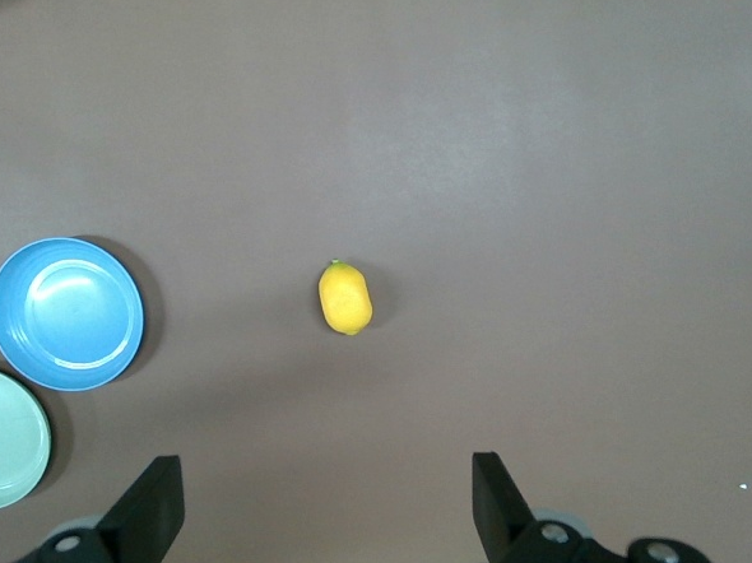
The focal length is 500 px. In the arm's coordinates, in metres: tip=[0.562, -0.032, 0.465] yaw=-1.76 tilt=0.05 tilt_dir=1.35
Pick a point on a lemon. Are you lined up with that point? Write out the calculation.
Lemon: pixel (347, 297)
Spot straight below the gripper: (366, 292)
Error right in the picture: about -0.022 m
Error up in the picture: about -0.004 m
Picture right, in the arm's axes = (cos(yaw), sin(yaw)) = (cos(-1.76), sin(-1.76)) = (-0.188, -0.982)
Picture up, in the arm's axes = (-sin(yaw), cos(yaw)) = (0.982, -0.188)
Move = error right * picture right + error up * picture up = -0.022 * (-0.188, -0.982) + (-0.004) * (0.982, -0.188) = (0.000, 0.022) m
Target = tip + move = (0.562, -0.032) + (0.000, 0.022) = (0.562, -0.010) m
Distance to move = sqrt(0.000^2 + 0.022^2) = 0.022 m
Lined up (within 0.02 m)? 0.022 >= 0.02, so no
